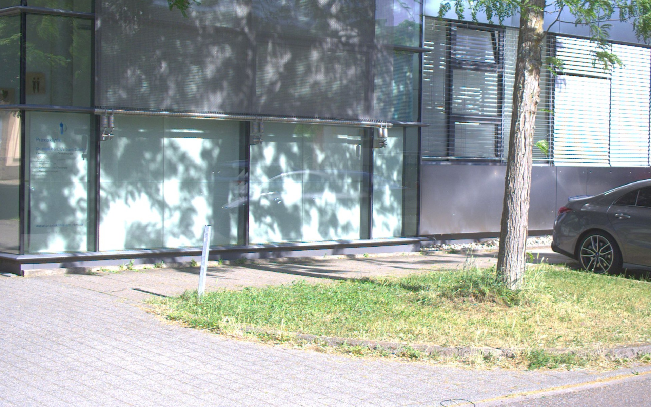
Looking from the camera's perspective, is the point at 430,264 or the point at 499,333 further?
the point at 430,264

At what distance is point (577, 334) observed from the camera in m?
10.5

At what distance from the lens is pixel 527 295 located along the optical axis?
11.6 metres

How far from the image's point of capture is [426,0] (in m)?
19.6

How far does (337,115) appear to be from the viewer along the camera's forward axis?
1570 centimetres

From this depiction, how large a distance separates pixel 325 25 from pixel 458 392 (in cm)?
790

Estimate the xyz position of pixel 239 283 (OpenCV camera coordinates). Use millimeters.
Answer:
(-932, 931, 12919)

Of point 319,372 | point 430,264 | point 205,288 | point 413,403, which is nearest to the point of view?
point 413,403

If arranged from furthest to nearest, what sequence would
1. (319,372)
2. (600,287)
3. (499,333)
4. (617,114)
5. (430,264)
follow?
(617,114), (430,264), (600,287), (499,333), (319,372)

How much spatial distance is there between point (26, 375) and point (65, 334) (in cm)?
142

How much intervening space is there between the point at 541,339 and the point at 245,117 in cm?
567

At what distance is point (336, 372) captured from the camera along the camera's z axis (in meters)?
8.84

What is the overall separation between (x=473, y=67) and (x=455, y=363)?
9.66 meters

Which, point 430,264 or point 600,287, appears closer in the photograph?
point 600,287

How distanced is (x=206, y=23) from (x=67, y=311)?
4.74 m

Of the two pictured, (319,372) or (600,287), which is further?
(600,287)

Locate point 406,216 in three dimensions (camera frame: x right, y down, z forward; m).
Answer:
(1.21, 0.24, 16.98)

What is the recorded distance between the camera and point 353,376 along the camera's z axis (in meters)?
8.82

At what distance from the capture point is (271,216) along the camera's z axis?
50.8 ft

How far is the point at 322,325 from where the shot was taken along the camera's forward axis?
33.9 feet

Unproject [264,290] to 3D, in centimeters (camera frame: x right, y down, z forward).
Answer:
(-62, 96, 1222)

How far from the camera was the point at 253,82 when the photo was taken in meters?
14.7

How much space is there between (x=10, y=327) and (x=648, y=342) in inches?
218
